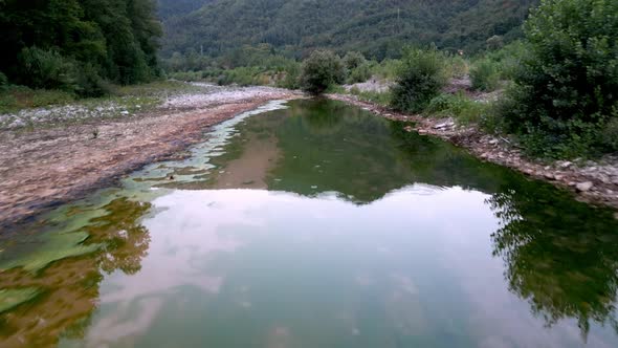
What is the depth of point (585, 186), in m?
7.02
